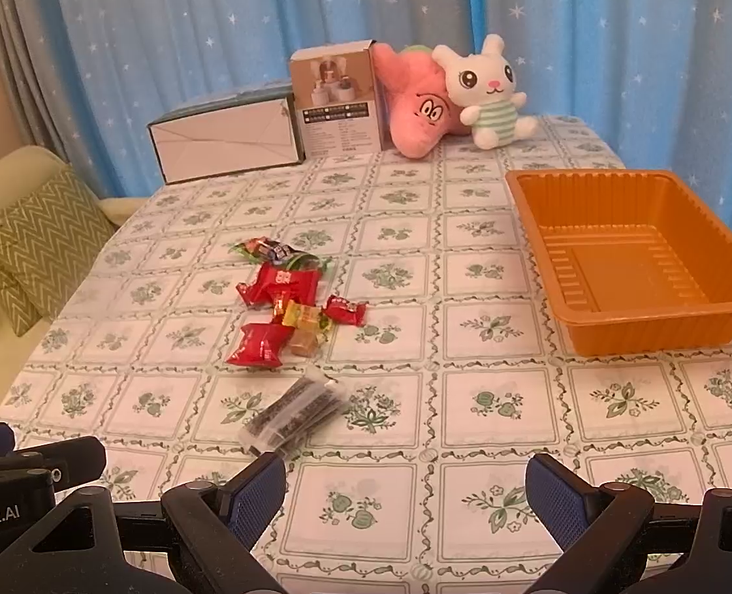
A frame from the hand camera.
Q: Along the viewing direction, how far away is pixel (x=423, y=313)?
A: Approximately 451 mm
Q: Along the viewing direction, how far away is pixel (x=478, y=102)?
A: Approximately 709 mm
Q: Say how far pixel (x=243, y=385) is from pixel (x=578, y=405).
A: Approximately 276 mm
